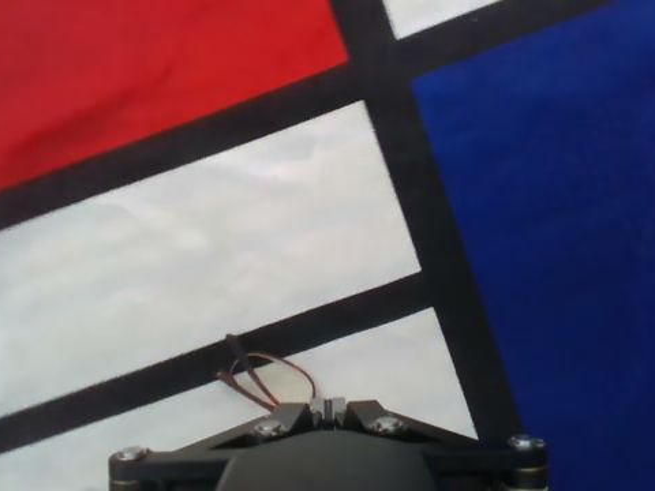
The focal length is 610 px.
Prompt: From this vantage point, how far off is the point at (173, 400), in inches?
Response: 13.8 inches

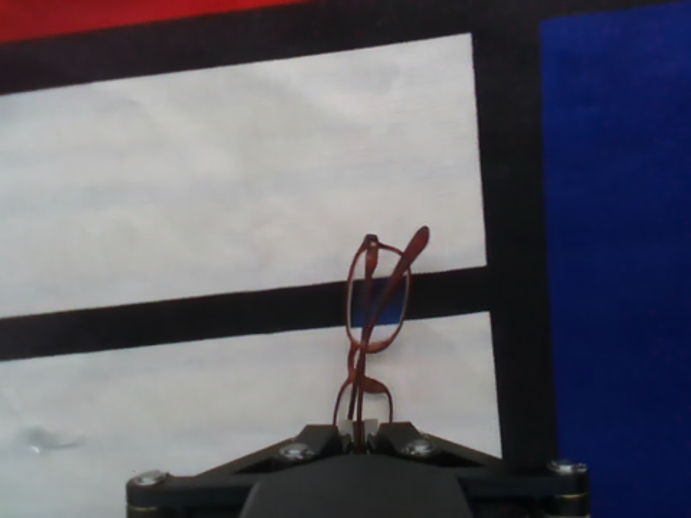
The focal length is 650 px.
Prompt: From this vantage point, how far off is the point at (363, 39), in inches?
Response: 10.3 inches

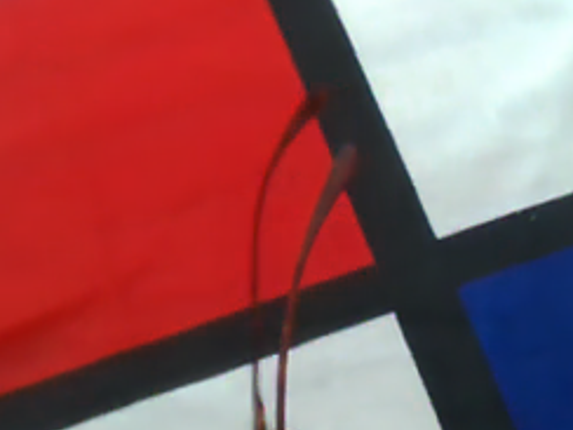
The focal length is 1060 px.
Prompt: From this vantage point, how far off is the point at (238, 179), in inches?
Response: 16.8 inches

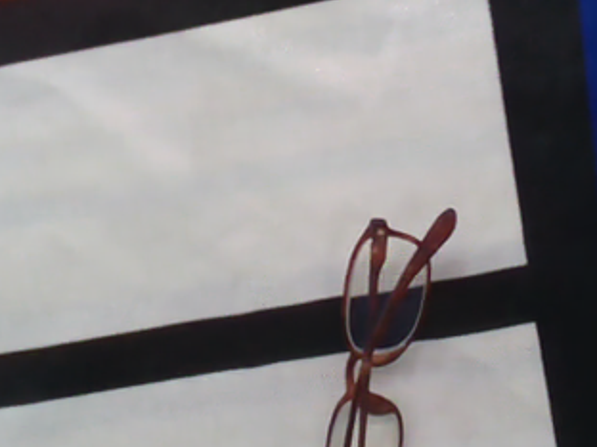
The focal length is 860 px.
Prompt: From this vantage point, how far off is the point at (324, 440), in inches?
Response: 12.3 inches

